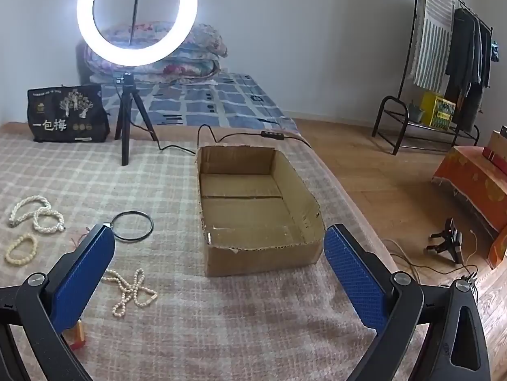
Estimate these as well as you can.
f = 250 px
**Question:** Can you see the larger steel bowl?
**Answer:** no

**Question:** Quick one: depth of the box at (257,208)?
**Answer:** 0.429 m

